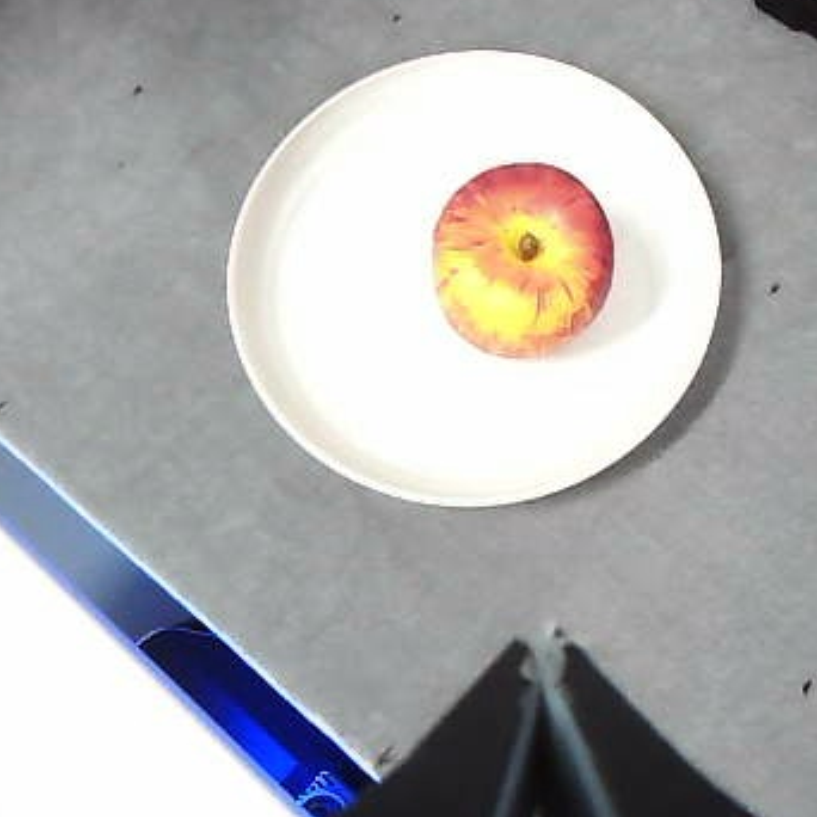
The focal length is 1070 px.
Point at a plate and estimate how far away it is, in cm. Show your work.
Position in the image: (369, 378)
Edge pixels: (228, 279), (722, 279)
Size in the image = 722 - 228 = 494 px
True size ~ 20.5 cm
Distance from the camera = focal length * true size / size in the image = 1070 * 20.5 / 494 = 44.4 cm
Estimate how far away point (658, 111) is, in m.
0.482
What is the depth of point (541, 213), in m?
0.399
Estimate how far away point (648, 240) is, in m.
0.456
